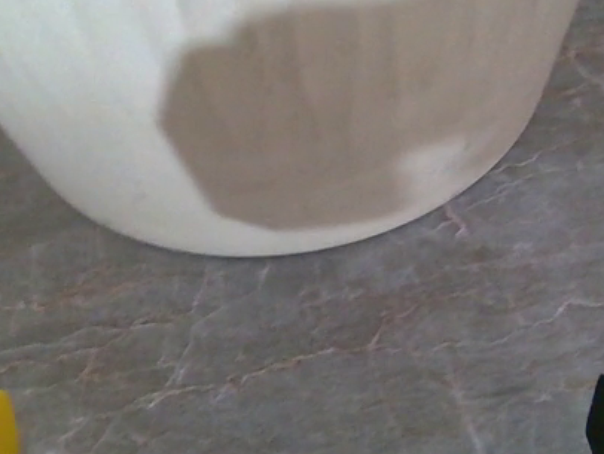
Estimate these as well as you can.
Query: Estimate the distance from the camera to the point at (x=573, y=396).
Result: 15.5 cm
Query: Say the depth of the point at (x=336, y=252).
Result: 18.7 cm
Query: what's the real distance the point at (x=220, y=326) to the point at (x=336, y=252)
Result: 4.3 cm
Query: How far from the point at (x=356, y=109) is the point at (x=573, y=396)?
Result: 9.4 cm
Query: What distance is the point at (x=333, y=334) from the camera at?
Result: 17.1 cm
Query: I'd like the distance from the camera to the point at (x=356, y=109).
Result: 13.3 cm
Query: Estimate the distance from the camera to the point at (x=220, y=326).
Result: 17.6 cm
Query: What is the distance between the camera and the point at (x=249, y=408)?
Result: 16.2 cm
